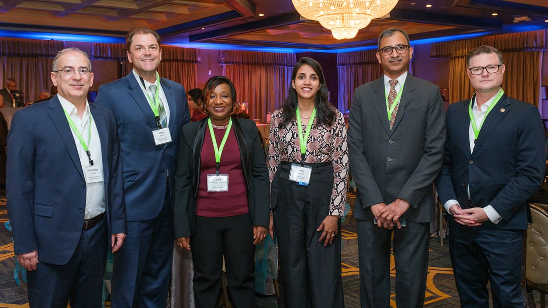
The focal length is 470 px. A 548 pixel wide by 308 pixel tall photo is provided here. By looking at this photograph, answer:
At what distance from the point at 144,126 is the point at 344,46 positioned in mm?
11874

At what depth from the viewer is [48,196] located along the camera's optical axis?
2.05 meters

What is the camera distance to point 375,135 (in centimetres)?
249

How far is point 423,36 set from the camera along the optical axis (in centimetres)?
1159

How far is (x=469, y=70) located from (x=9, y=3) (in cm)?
883

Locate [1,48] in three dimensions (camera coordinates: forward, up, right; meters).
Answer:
(10.80, 2.43, -6.30)

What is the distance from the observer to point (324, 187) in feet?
8.69

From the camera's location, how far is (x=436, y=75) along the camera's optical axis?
500 inches

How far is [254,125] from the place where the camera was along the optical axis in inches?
107

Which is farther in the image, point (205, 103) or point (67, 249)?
point (205, 103)

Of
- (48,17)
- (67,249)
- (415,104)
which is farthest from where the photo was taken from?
(48,17)

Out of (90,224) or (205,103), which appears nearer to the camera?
(90,224)

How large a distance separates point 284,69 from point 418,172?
41.7 feet

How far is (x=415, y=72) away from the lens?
13094 mm

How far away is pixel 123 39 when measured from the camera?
1195 centimetres

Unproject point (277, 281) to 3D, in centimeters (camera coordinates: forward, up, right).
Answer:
(331, -91, 2)

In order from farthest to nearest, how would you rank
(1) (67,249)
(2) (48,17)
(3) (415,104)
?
(2) (48,17) > (3) (415,104) > (1) (67,249)

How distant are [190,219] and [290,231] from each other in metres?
0.57

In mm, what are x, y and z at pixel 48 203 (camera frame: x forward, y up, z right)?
(2055, -218, -995)

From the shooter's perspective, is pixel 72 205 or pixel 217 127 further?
pixel 217 127

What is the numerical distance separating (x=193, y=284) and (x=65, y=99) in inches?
49.2

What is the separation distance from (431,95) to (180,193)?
1.46m

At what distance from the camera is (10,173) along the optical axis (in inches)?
78.7
